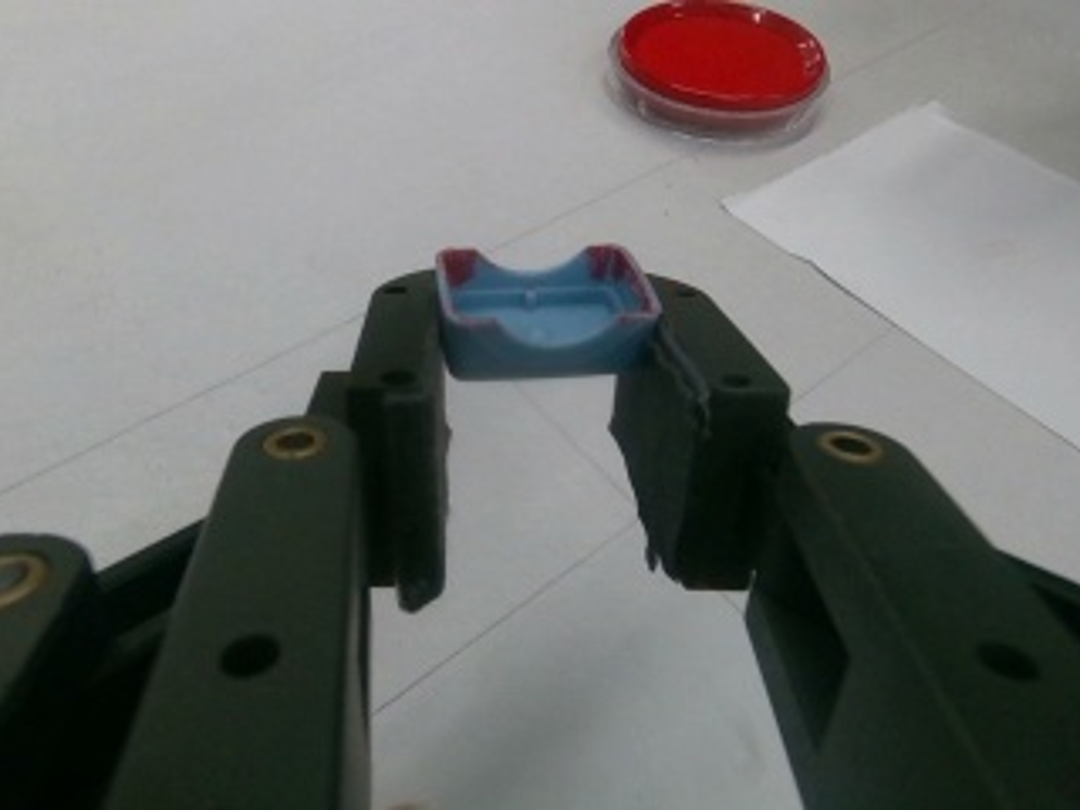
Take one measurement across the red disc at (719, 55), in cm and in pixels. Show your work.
Physical span ≈ 7.6 cm
Edge pixels: (619, 55), (821, 55)
Apparent span = 821 − 619 = 202 px
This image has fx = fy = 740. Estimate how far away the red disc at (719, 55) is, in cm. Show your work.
Distance from the camera = focal length × physical span ÷ apparent span = 740 × 7.6 ÷ 202 = 27.8 cm
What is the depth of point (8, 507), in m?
0.17
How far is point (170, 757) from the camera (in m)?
0.04
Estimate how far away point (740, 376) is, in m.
0.08
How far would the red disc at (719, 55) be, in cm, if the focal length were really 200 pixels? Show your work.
Distance from the camera = focal length × physical span ÷ apparent span = 200 × 7.6 ÷ 202 = 7.5 cm
